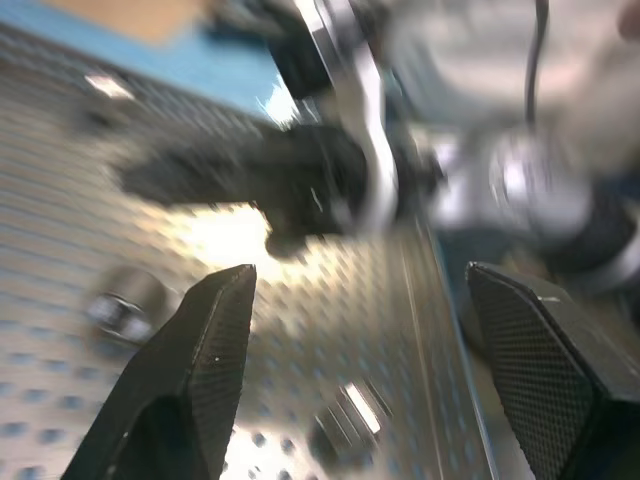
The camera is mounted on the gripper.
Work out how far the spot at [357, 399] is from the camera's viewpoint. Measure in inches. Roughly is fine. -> 9 in
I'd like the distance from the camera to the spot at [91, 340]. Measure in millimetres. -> 195 mm
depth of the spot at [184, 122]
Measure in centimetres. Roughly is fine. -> 35 cm
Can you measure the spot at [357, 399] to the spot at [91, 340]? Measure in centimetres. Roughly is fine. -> 14 cm
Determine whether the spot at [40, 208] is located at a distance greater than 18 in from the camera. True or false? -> false
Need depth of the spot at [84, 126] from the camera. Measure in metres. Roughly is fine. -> 0.31 m
